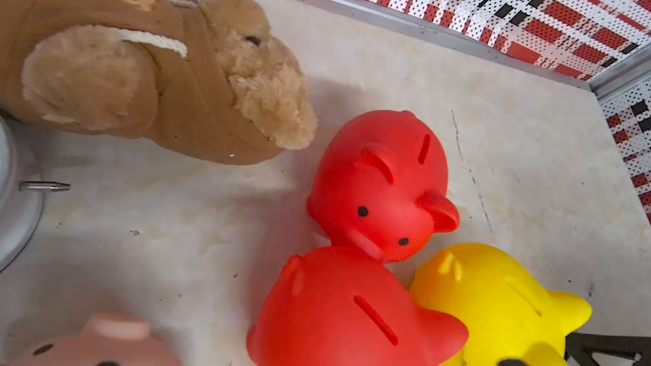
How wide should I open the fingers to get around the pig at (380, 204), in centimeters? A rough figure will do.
Close to 11 centimeters.
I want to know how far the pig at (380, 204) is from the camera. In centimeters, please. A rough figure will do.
The depth is 27 centimeters.
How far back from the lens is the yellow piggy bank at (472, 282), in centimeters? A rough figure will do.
The depth is 29 centimeters.
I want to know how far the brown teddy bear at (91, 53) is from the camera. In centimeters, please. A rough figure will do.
17 centimeters from the camera.
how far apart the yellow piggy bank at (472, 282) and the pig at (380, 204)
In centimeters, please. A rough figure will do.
About 9 centimeters.
